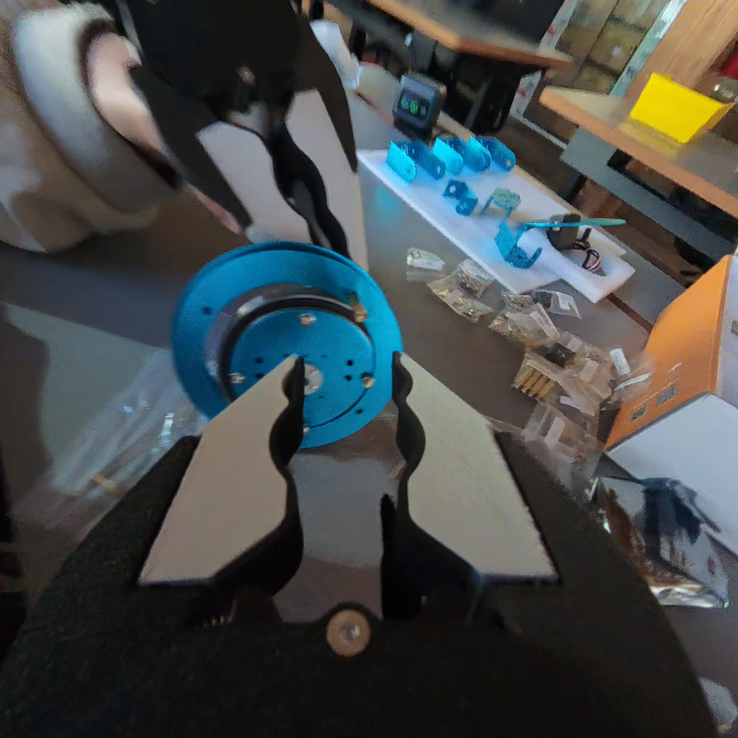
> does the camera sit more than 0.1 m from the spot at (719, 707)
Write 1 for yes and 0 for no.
1
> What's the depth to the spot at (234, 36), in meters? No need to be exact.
I'd estimate 0.17 m.
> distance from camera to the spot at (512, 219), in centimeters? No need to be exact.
The camera is 54 cm from the spot at (512, 219).
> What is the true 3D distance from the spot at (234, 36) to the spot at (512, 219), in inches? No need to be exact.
Approximately 18 in.
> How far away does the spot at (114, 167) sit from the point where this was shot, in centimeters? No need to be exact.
The spot at (114, 167) sits about 23 cm away.
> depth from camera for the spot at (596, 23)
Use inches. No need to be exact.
I'd say 138 in.
